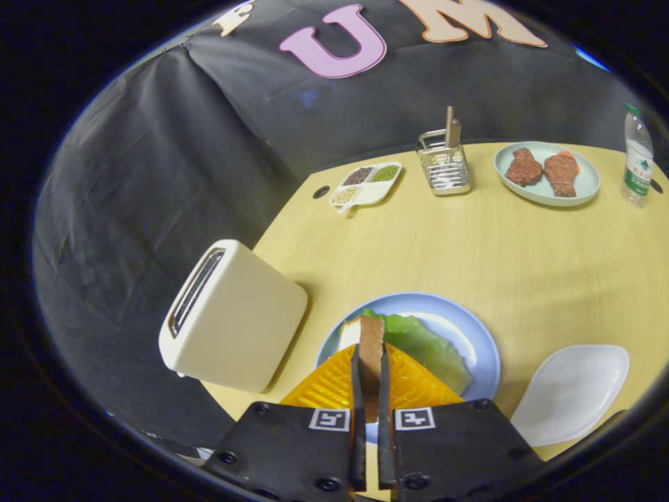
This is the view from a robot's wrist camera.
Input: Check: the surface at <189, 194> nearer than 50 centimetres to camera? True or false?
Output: False.
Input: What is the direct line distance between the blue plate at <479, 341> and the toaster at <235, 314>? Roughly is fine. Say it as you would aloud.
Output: Twenty-eight centimetres.
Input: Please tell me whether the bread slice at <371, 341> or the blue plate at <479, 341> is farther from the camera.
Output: The blue plate.
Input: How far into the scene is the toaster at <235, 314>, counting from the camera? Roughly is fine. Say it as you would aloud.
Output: Twenty-five centimetres.
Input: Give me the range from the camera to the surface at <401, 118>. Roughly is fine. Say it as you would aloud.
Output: Fifty-one centimetres.
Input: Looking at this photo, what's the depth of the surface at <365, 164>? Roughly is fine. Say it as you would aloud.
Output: Sixty-two centimetres.
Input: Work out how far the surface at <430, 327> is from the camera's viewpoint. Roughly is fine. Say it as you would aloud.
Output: Twenty-two centimetres.
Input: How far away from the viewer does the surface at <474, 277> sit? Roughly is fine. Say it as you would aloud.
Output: Twenty-four centimetres.
